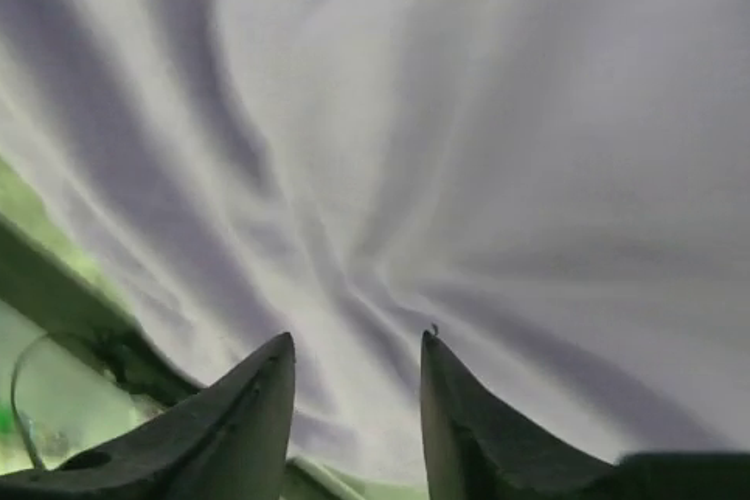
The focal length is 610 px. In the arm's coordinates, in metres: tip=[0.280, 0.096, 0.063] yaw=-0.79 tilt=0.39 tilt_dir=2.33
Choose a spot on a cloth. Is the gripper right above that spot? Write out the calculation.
Cloth: pixel (556, 132)
Spot straight below the gripper: (422, 219)
Offset right in the picture ≈ 0.031 m
Offset up in the picture ≈ 0.040 m
Picture right, in the arm's axes = (cos(yaw), sin(yaw)) = (cos(-0.79), sin(-0.79)) = (0.704, -0.710)
Picture up, in the arm's axes = (-sin(yaw), cos(yaw)) = (0.710, 0.704)
Move = offset right × picture right + offset up × picture up = 0.031 × (0.704, -0.710) + 0.040 × (0.710, 0.704) = (0.050, 0.006) m
New position = tip + move = (0.280, 0.096) + (0.050, 0.006) = (0.330, 0.102) m
Length of the move = √(0.050² + 0.006²) = 0.050 m
Lined up (within 0.02 m)? 0.050 ≥ 0.02, so no
